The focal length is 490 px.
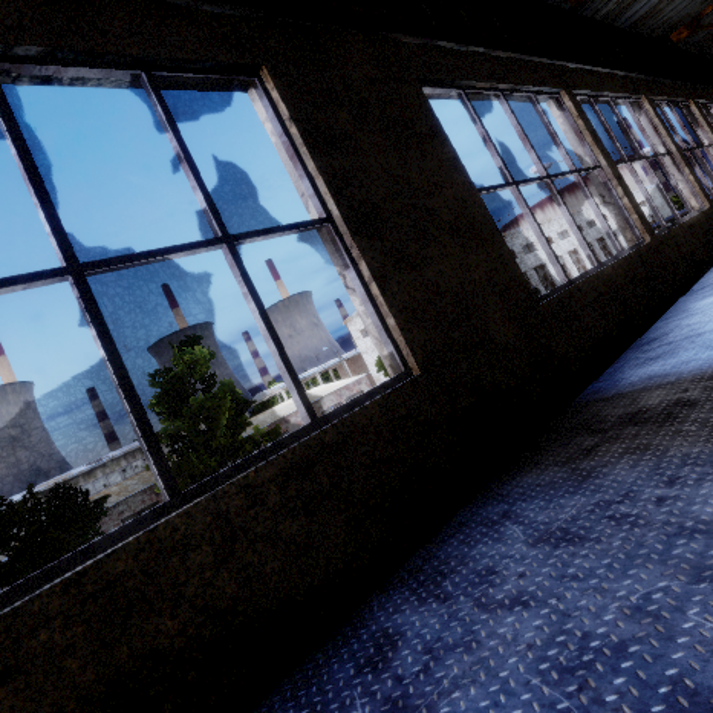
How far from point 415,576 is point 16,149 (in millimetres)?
3106

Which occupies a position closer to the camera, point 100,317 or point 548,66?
point 100,317

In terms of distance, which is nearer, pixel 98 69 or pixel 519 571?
pixel 519 571

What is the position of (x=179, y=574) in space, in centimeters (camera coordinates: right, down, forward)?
(-80, 97, 222)

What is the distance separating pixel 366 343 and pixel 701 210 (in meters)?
48.4

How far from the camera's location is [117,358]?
2.39 meters

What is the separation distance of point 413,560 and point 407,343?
4.69 feet

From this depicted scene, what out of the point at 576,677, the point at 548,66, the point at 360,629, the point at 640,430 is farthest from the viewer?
the point at 548,66

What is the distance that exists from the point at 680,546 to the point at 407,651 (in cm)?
115

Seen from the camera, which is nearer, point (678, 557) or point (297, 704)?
point (678, 557)

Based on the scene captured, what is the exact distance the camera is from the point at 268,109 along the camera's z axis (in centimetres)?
364

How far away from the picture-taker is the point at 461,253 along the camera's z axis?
436 cm

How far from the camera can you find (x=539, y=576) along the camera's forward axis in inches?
87.8

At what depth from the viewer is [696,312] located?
583cm

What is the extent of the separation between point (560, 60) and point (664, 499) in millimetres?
7625

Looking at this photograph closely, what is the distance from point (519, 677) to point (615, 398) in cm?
298

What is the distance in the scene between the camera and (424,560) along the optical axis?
290 centimetres

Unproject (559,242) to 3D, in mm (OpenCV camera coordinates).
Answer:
(23284, -13405, 57597)

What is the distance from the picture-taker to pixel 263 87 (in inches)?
143

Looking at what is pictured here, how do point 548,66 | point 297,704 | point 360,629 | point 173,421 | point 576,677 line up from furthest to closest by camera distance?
1. point 173,421
2. point 548,66
3. point 360,629
4. point 297,704
5. point 576,677

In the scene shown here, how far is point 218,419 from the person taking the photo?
60.0ft

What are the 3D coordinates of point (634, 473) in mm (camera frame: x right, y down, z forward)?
(1462, 609, 2740)

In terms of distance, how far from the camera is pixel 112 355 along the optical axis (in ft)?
7.81
